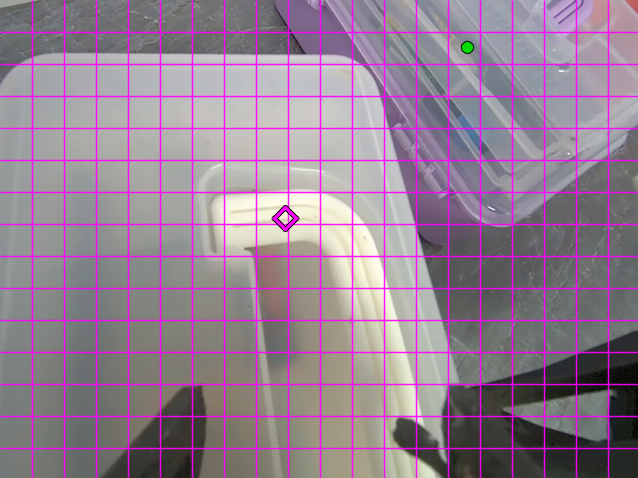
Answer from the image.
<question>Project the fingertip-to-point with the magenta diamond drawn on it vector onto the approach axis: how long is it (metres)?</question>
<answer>around 0.05 metres</answer>
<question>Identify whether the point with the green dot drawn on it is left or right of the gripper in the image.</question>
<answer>right</answer>
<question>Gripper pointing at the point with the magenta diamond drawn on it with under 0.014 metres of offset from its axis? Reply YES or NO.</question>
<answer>NO</answer>
